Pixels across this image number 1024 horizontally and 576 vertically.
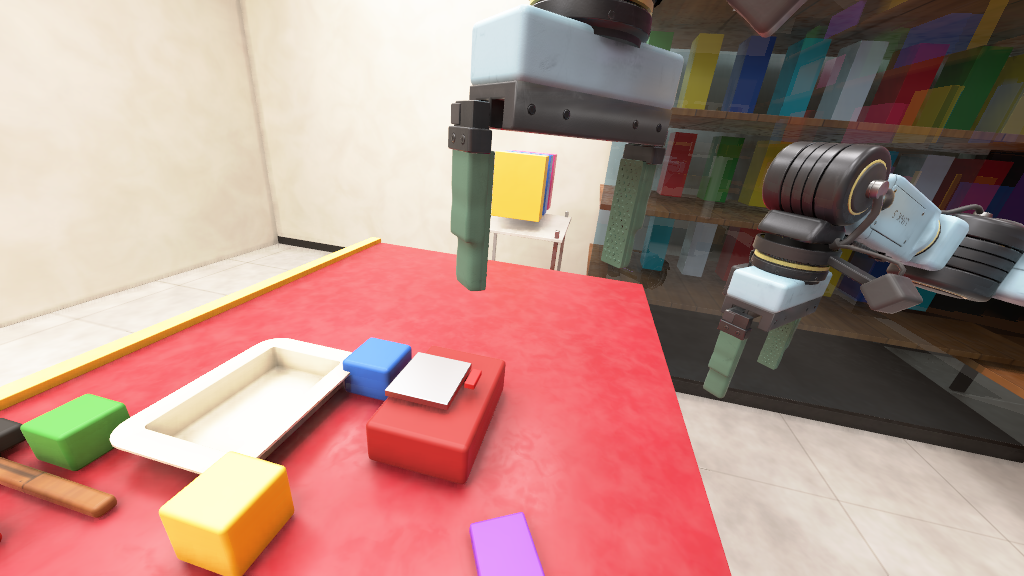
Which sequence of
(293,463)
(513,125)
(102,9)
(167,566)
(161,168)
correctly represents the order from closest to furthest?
(513,125), (167,566), (293,463), (102,9), (161,168)

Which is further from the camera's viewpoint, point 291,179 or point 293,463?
point 291,179

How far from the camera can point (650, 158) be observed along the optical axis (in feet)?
0.767

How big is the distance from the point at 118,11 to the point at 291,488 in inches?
142.02

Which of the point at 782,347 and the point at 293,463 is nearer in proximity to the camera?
the point at 782,347

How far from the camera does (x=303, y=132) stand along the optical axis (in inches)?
133.44

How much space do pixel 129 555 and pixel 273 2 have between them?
160.99 inches

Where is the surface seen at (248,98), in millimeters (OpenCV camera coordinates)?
(-2412, -1735, 3306)

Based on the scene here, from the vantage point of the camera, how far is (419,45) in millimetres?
2901

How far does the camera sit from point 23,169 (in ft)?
6.814

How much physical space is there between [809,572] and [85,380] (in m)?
2.038

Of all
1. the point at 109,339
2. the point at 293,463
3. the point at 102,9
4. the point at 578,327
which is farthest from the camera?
the point at 102,9

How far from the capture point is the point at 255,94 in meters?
3.359

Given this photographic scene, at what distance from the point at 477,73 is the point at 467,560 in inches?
18.83

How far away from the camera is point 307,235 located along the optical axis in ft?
12.449

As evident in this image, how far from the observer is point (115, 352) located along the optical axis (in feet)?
2.190

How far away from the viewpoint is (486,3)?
269.7 cm

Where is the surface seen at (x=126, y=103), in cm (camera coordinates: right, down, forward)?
(-264.0, -126.3, 247.3)

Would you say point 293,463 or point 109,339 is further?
point 109,339

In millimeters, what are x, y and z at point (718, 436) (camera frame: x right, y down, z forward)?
(1037, 745, 1813)

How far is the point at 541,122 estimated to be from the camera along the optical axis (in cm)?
17.0

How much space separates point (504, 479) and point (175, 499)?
366 mm

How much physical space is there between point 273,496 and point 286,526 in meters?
0.059
